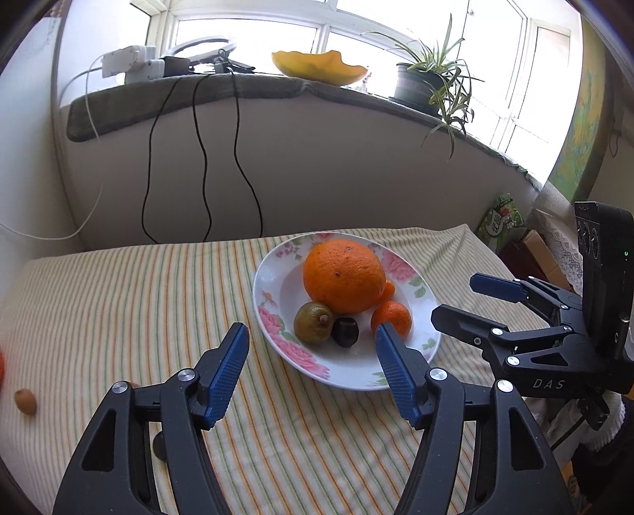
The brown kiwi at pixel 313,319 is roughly 2.9 centimetres across.
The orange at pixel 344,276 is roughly 7.1 centimetres across.
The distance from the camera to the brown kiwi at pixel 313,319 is 17.8 centimetres.
